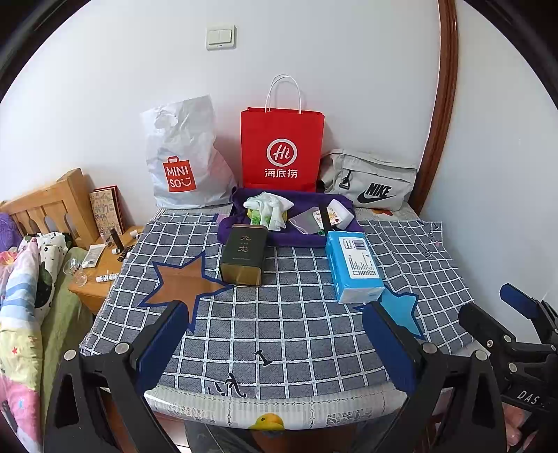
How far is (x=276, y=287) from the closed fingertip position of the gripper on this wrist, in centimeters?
29.6

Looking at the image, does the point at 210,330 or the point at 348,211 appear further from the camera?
the point at 348,211

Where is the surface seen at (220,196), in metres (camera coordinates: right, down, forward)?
(-0.159, -0.133, 0.599)

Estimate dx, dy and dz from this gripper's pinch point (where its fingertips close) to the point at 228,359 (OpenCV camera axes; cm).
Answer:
(-7.6, 15.5, 17.4)

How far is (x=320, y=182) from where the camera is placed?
696 mm

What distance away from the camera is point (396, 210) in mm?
686

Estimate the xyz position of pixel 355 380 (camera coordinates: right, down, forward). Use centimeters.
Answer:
(12.9, 22.4, 27.8)

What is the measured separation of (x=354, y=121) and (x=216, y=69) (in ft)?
1.589

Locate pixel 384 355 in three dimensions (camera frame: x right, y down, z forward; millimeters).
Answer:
(51, 54, 81)

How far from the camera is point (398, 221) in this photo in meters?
0.630

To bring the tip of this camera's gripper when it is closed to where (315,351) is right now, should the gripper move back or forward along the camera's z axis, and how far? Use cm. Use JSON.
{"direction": "forward", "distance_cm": 19.3}

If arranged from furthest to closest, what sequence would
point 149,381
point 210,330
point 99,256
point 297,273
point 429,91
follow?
point 99,256
point 429,91
point 297,273
point 210,330
point 149,381

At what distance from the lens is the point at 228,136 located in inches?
24.94

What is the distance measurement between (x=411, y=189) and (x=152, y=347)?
0.819m

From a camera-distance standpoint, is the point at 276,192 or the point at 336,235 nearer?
the point at 336,235

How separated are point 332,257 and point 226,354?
0.932 feet

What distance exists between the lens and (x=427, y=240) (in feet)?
1.847

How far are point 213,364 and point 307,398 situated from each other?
0.157 meters

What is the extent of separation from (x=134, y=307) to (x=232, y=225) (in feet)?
0.917

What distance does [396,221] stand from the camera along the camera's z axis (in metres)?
0.629

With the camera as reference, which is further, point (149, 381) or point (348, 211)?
point (348, 211)

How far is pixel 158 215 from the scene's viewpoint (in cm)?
58.3

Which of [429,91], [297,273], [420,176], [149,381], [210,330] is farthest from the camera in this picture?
[420,176]

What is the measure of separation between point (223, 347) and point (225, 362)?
2.7 centimetres

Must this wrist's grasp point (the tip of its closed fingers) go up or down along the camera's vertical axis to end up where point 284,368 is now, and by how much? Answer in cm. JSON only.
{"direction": "down", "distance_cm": 16.6}

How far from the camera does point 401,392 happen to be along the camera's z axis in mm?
254

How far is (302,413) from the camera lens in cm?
24.4
